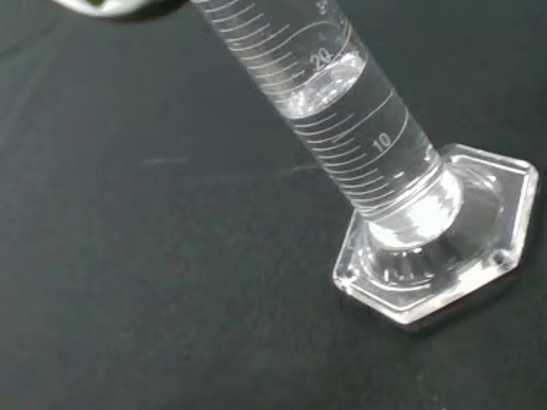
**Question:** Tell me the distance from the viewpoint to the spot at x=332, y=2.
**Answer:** 21.6 cm

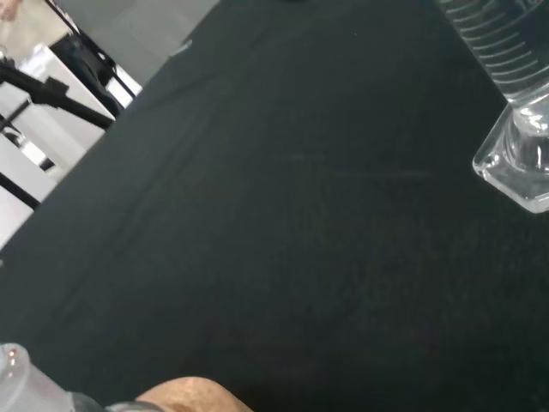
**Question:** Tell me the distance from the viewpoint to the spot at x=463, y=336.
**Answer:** 16.6 cm

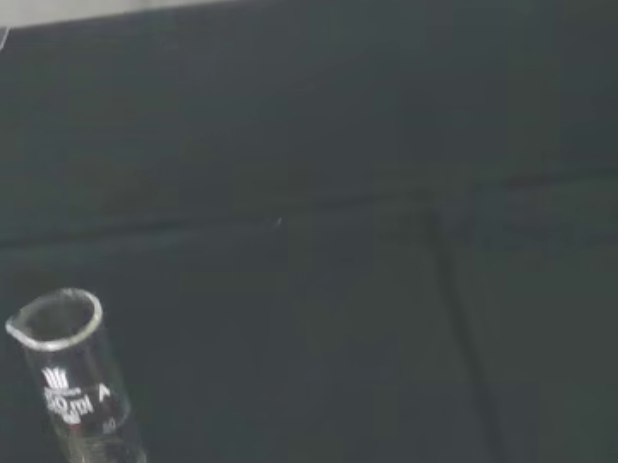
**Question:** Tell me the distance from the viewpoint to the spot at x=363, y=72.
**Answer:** 82.2 cm

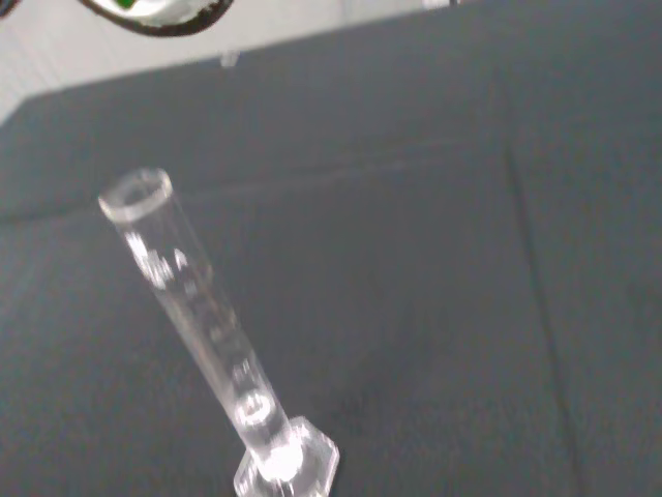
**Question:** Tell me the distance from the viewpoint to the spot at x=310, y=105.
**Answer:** 70.5 cm

